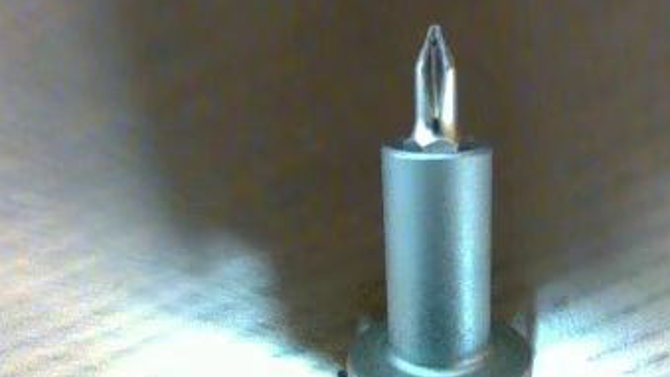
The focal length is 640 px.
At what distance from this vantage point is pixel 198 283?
100mm

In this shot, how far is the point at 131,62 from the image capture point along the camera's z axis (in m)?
0.09

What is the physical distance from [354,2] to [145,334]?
0.06 meters

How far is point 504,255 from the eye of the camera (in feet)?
0.30

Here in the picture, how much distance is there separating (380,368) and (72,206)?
0.05m

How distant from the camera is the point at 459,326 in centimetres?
7.3

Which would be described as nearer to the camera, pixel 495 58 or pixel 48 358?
pixel 495 58

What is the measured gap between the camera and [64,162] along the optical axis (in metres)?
0.10

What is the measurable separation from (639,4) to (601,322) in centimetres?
4.8

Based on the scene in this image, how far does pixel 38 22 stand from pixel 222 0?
0.02 m

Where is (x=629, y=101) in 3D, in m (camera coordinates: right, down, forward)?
(0.040, -0.012, 0.083)

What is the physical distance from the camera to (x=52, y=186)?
0.318 ft

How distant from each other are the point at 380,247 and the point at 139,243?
0.04 m

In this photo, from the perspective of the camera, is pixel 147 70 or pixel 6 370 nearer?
pixel 147 70

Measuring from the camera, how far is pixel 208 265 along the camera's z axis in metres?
0.10

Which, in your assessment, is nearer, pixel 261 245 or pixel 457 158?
pixel 457 158

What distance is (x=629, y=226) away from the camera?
0.09m

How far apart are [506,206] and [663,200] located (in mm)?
23

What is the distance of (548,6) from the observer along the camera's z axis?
8.0cm

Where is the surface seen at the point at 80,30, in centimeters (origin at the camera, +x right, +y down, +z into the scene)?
(-3.2, -2.0, 8.9)

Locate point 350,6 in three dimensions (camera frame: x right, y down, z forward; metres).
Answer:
(0.002, -0.023, 0.083)
